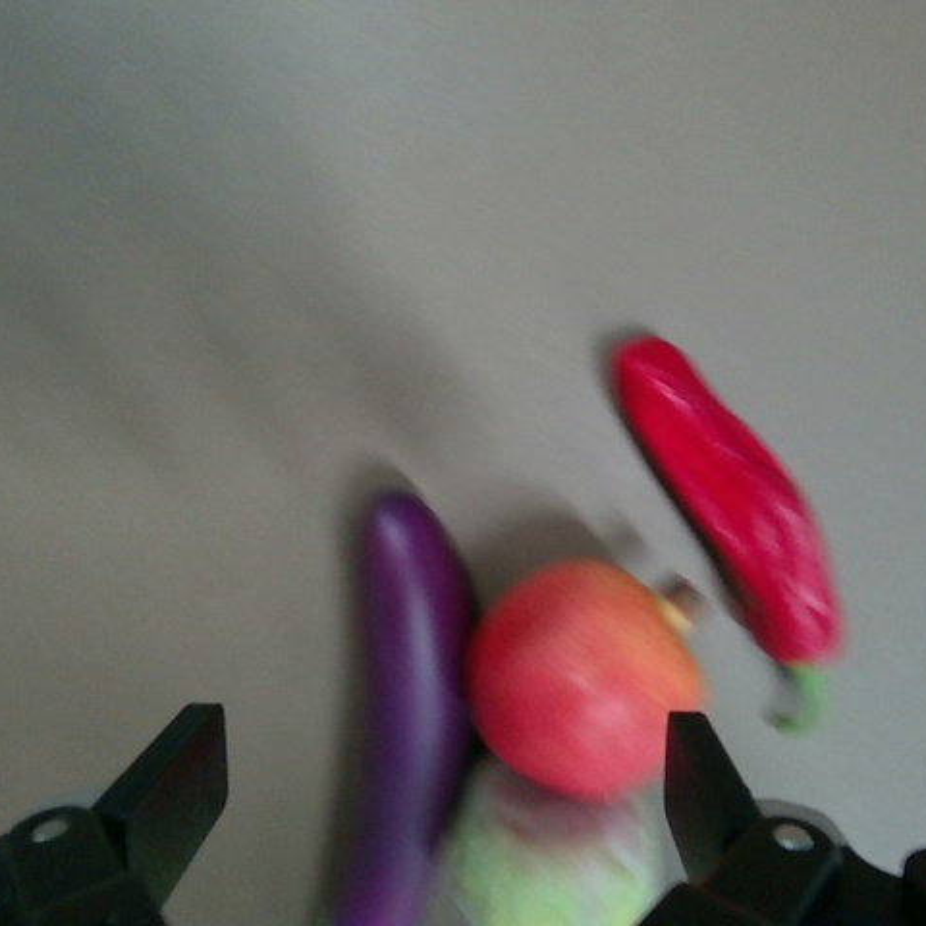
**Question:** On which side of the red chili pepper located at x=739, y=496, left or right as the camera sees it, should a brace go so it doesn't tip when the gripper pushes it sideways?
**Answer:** Right.

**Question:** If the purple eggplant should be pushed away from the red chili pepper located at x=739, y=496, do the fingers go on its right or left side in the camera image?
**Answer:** Right.

